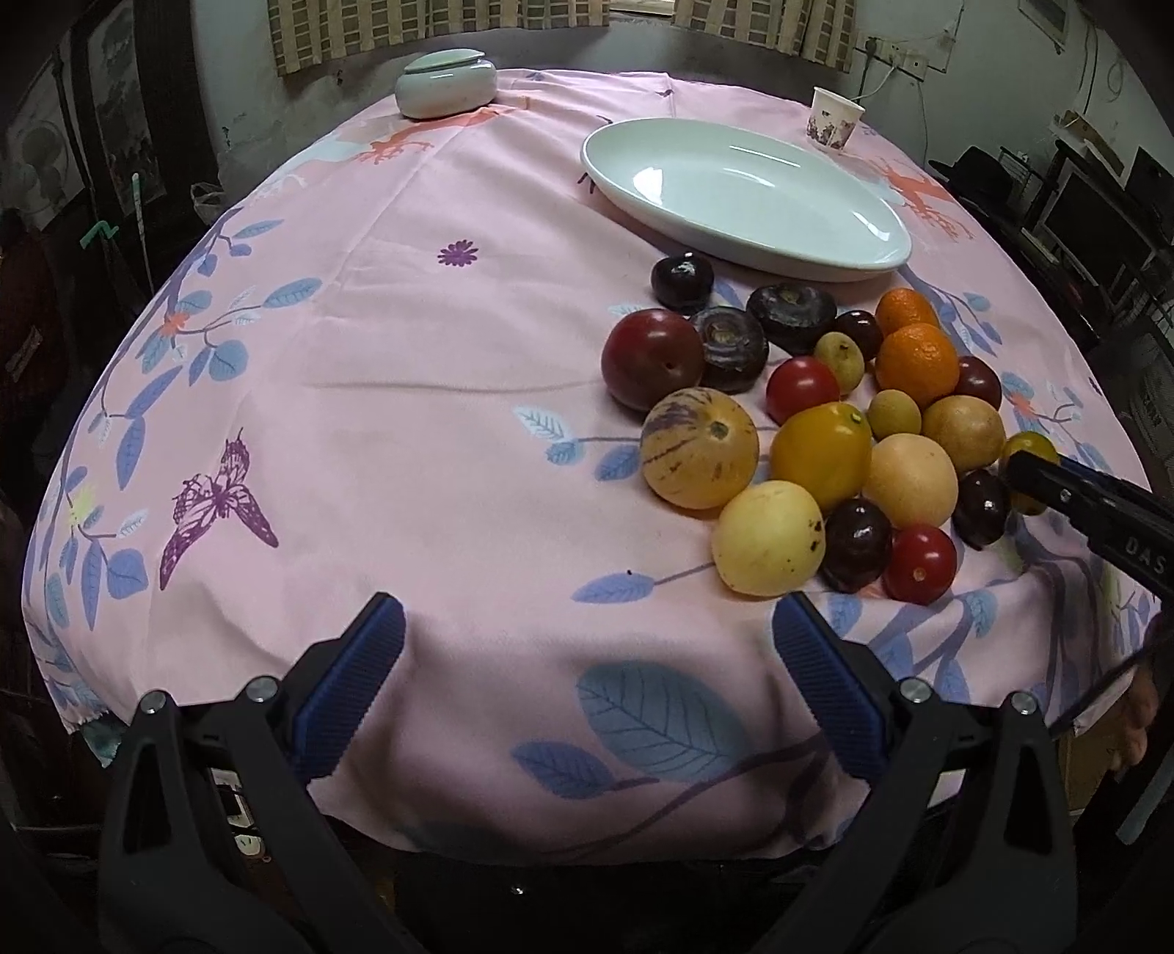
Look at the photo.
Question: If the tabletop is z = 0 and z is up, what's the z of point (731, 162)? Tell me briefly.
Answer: Measured up from the tabletop, point (731, 162) is at 24 millimeters.

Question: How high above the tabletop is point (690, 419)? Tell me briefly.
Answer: Relative to the tabletop, the height of point (690, 419) is 24 millimeters.

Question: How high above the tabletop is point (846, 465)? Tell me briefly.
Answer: Measured up from the tabletop, point (846, 465) is at 21 millimeters.

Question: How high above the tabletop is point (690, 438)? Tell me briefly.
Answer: Measured up from the tabletop, point (690, 438) is at 22 millimeters.

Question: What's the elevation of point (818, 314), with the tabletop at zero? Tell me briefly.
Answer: Point (818, 314) is 19 millimeters above the tabletop.

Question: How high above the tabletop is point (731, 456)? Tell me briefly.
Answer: Measured up from the tabletop, point (731, 456) is at 19 millimeters.

